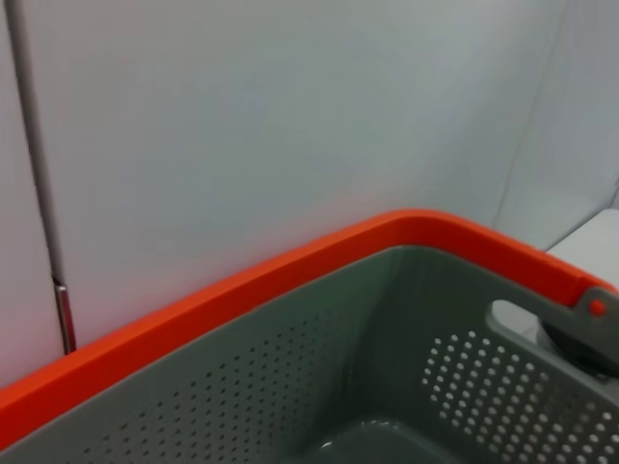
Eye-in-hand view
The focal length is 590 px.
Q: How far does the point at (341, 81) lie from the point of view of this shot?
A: 0.308 meters
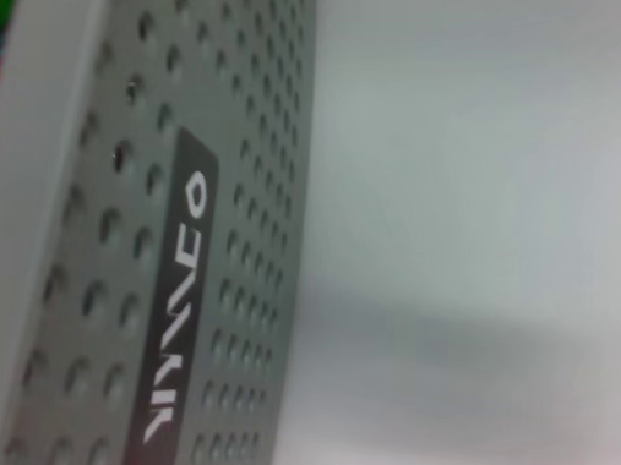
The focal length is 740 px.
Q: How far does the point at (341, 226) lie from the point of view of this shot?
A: 0.230 meters
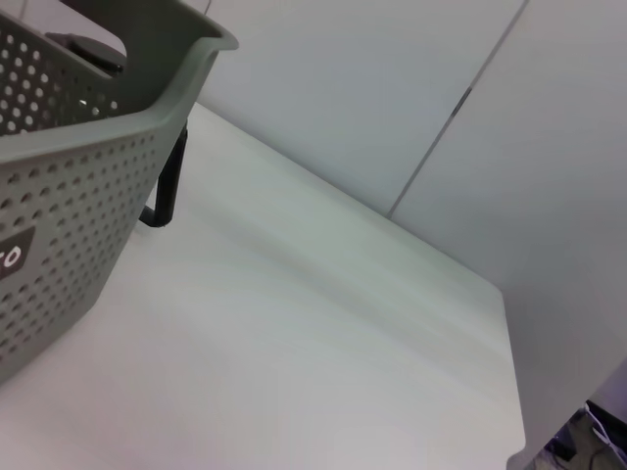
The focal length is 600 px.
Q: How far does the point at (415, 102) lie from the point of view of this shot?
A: 0.826 meters
